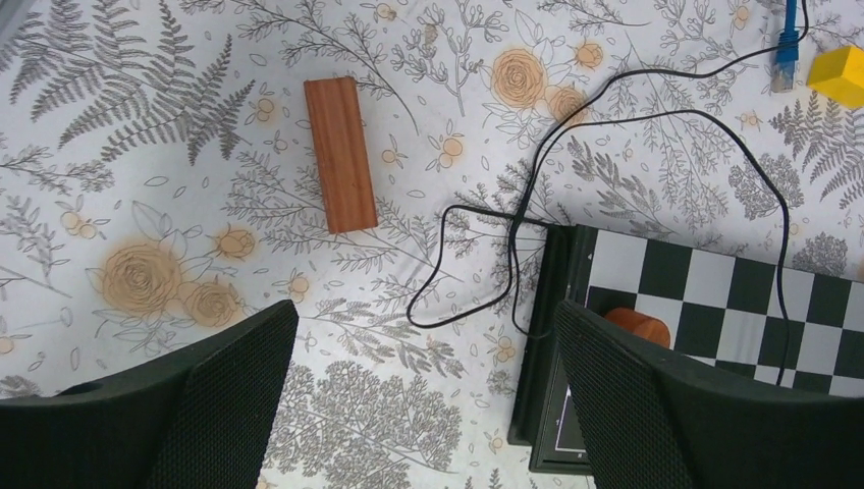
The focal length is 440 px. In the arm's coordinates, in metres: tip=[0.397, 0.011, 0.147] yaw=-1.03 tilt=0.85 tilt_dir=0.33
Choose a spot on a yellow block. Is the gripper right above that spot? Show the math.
Yellow block: at (839, 75)
Spot straight below the gripper: (380, 268)
Gap right in the image ≈ 0.337 m
Gap up in the image ≈ 0.139 m
Image right, in the arm's axes = (cos(yaw), sin(yaw)) = (cos(-1.03), sin(-1.03)) = (0.515, -0.857)
Image up, in the arm's axes = (-sin(yaw), cos(yaw)) = (0.857, 0.515)
Move = gap right × image right + gap up × image up = 0.337 × (0.515, -0.857) + 0.139 × (0.857, 0.515) = (0.293, -0.217) m
New position = tip + move = (0.397, 0.011) + (0.293, -0.217) = (0.690, -0.206) m
Distance to move = √(0.293² + (-0.217)²) = 0.365 m
Lined up (within 0.02 m)? 0.365 ≥ 0.02, so no
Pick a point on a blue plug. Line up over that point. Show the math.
Blue plug: at (785, 47)
Spot straight below the gripper: (380, 268)
Gap right in the image ≈ 0.301 m
Gap up in the image ≈ 0.162 m
Image right, in the arm's axes = (cos(yaw), sin(yaw)) = (cos(-1.03), sin(-1.03)) = (0.515, -0.857)
Image up, in the arm's axes = (-sin(yaw), cos(yaw)) = (0.857, 0.515)
Move = gap right × image right + gap up × image up = 0.301 × (0.515, -0.857) + 0.162 × (0.857, 0.515) = (0.294, -0.175) m
New position = tip + move = (0.397, 0.011) + (0.294, -0.175) = (0.691, -0.164) m
Distance to move = √(0.294² + (-0.175)²) = 0.342 m
Already lined up (within 0.02 m)? 0.342 ≥ 0.02, so no
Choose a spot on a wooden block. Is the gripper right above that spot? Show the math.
Wooden block: at (339, 155)
Spot straight below the gripper: (380, 268)
Gap right in the image ≈ -0.026 m
Gap up in the image ≈ 0.068 m
Image right, in the arm's axes = (cos(yaw), sin(yaw)) = (cos(-1.03), sin(-1.03)) = (0.515, -0.857)
Image up, in the arm's axes = (-sin(yaw), cos(yaw)) = (0.857, 0.515)
Move = gap right × image right + gap up × image up = -0.026 × (0.515, -0.857) + 0.068 × (0.857, 0.515) = (0.045, 0.057) m
New position = tip + move = (0.397, 0.011) + (0.045, 0.057) = (0.442, 0.068) m
Distance to move = √(0.045² + 0.057²) = 0.073 m
Lined up (within 0.02 m)? 0.073 ≥ 0.02, so no
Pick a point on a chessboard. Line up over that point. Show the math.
Chessboard: at (702, 294)
Spot straight below the gripper: (380, 268)
Gap right in the image ≈ 0.210 m
Gap up in the image ≈ -0.019 m
Image right, in the arm's axes = (cos(yaw), sin(yaw)) = (cos(-1.03), sin(-1.03)) = (0.515, -0.857)
Image up, in the arm's axes = (-sin(yaw), cos(yaw)) = (0.857, 0.515)
Move = gap right × image right + gap up × image up = 0.210 × (0.515, -0.857) + (-0.019) × (0.857, 0.515) = (0.092, -0.190) m
New position = tip + move = (0.397, 0.011) + (0.092, -0.190) = (0.489, -0.179) m
Distance to move = √(0.092² + (-0.190)²) = 0.211 m
Already lined up (within 0.02 m)? 0.211 ≥ 0.02, so no
